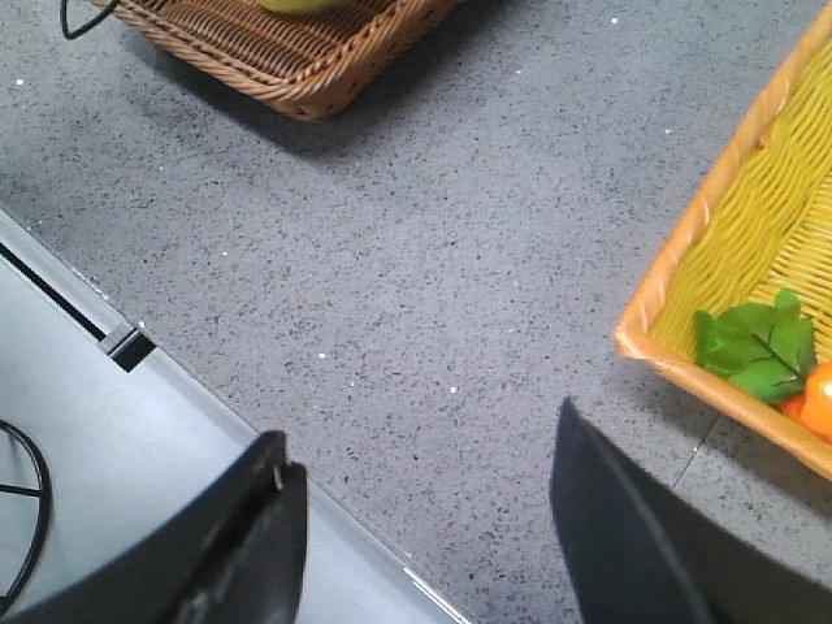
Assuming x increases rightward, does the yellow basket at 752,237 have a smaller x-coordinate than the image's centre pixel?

no

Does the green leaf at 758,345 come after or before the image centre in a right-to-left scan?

before

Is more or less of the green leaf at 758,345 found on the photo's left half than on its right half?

less

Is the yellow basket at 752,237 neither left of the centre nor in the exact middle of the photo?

yes

